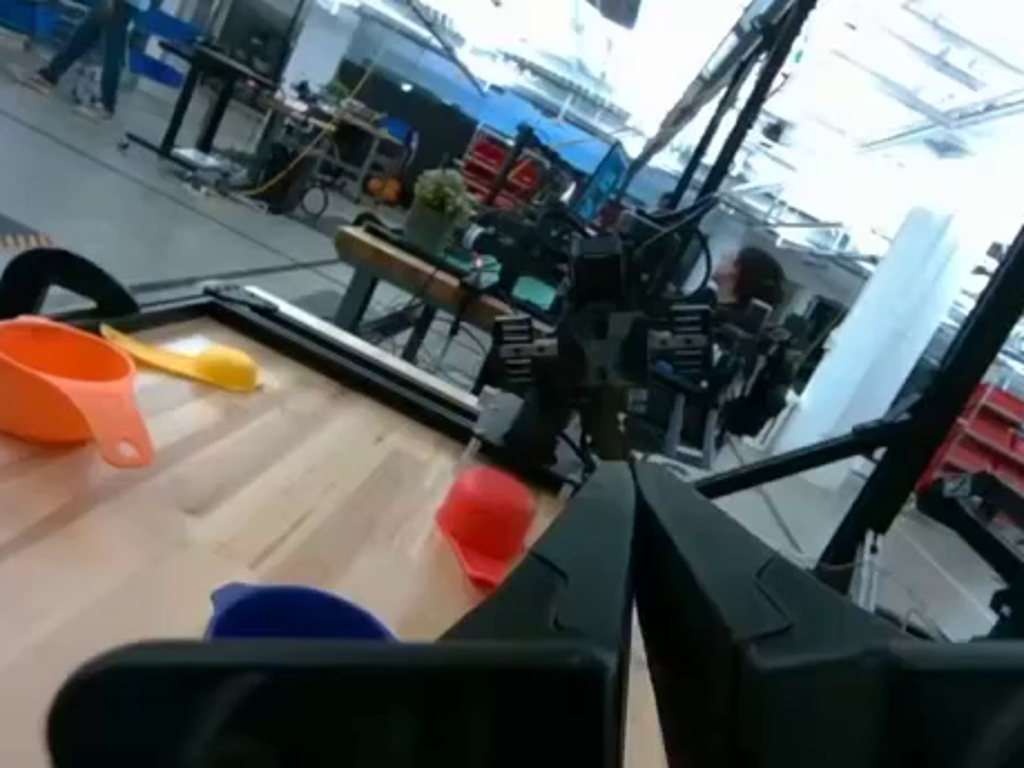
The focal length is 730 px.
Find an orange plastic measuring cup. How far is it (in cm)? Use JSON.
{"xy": [54, 387], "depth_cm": 40.4}
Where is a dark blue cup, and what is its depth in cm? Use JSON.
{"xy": [277, 610], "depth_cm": 32.2}
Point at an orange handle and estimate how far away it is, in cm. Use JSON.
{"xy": [103, 400], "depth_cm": 41.5}
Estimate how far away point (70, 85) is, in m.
5.16
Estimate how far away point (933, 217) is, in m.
4.59
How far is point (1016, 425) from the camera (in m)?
4.85
